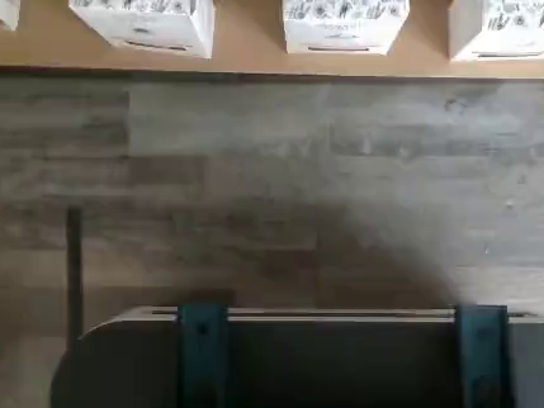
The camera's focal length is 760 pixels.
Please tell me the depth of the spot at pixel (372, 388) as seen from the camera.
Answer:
26.1 in
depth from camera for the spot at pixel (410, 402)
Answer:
26.0 in
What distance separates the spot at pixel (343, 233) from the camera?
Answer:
39.1 in
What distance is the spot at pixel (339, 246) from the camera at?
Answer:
39.1 in
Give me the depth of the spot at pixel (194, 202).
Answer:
39.5 in
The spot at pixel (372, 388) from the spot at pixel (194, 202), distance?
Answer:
16.6 in
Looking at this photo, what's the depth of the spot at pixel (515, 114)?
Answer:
38.7 in
